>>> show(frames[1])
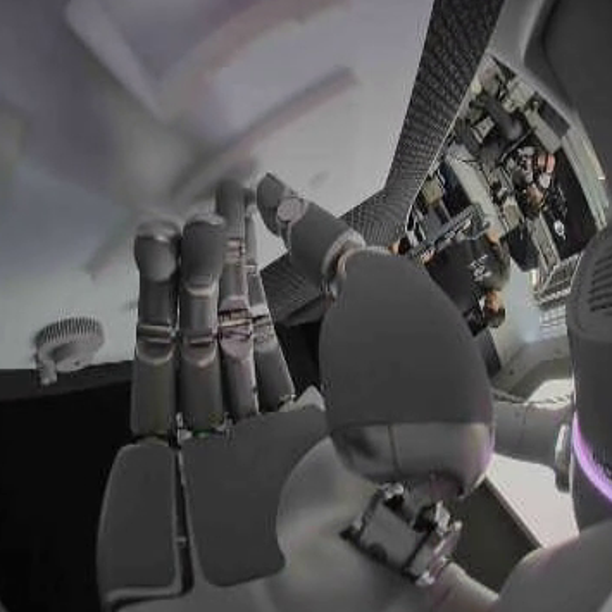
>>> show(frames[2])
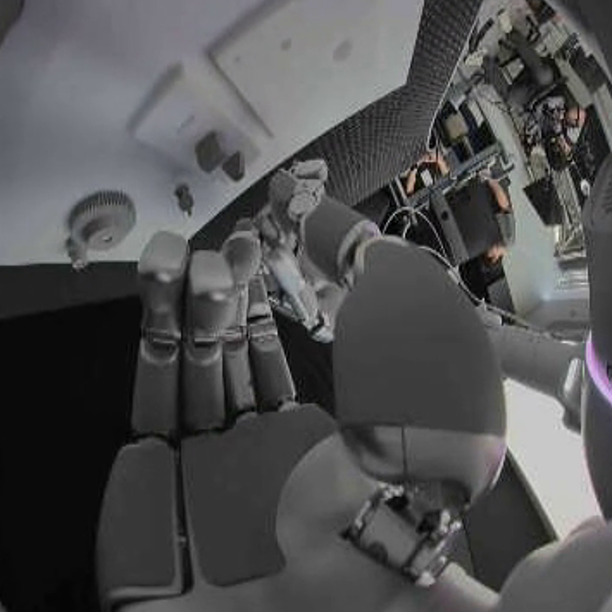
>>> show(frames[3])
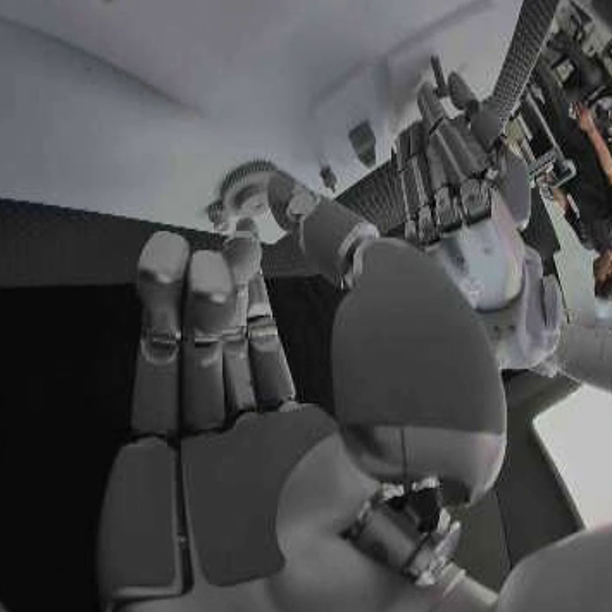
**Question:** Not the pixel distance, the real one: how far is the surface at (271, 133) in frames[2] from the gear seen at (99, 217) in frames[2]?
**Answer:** 16.7 cm.

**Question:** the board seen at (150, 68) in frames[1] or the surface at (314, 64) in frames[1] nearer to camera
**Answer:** The board seen at (150, 68) in frames[1].

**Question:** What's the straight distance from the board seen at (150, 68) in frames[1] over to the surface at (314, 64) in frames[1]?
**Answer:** 6.7 cm.

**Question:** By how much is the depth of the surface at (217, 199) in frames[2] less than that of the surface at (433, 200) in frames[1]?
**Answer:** 102.4 cm.

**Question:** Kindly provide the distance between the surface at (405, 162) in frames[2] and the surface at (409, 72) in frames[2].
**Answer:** 36.3 cm.

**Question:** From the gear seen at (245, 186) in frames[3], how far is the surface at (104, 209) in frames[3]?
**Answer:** 12.4 cm.

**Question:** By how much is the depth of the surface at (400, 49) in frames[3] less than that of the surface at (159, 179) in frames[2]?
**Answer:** 4.5 cm.

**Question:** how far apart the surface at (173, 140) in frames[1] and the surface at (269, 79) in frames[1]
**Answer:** 4.6 cm.

